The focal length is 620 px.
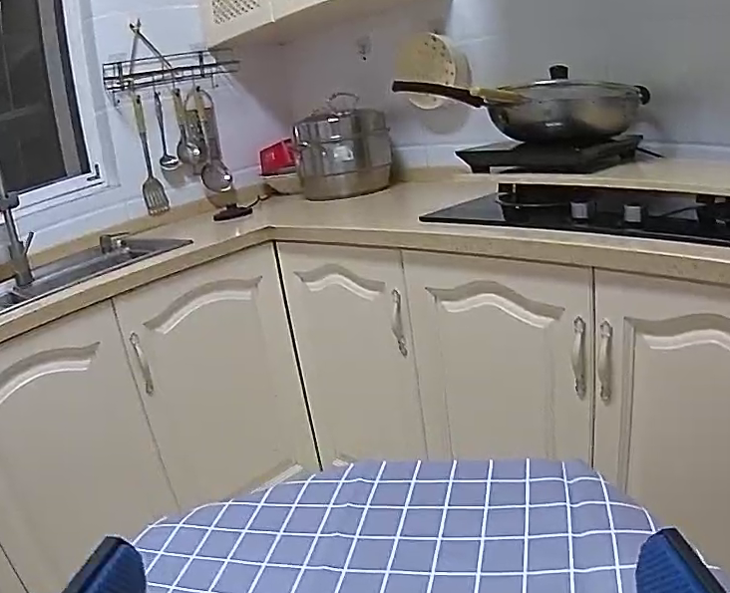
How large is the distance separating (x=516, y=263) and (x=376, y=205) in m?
0.570

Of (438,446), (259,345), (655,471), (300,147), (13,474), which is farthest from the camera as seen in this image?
(300,147)

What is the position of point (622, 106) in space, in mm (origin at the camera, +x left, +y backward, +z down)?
(-503, -1110, -390)

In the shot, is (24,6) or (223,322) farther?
(24,6)

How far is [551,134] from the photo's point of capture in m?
1.143

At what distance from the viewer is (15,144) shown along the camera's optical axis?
1627 mm

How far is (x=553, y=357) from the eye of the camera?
1019mm

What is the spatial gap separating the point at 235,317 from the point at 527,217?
71.3cm

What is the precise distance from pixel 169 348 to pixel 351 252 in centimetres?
45.5

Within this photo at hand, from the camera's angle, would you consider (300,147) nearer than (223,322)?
No

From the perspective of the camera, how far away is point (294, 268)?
57.63 inches

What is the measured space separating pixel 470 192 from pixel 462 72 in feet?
1.250

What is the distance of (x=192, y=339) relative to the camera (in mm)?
1364

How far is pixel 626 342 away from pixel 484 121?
92.3 centimetres

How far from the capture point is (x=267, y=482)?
1548mm

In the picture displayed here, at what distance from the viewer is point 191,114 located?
1914mm

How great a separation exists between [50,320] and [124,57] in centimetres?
102.1

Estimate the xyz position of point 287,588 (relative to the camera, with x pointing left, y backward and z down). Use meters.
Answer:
(0.060, -0.420, 0.216)

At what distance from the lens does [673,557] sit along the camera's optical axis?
94mm

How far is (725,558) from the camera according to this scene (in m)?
0.861

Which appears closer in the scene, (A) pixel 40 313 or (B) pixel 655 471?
(B) pixel 655 471

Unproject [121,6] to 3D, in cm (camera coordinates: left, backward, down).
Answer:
(77.3, -170.2, -94.1)

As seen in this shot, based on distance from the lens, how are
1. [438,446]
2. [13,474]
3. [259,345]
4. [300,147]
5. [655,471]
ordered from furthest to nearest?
1. [300,147]
2. [259,345]
3. [438,446]
4. [13,474]
5. [655,471]
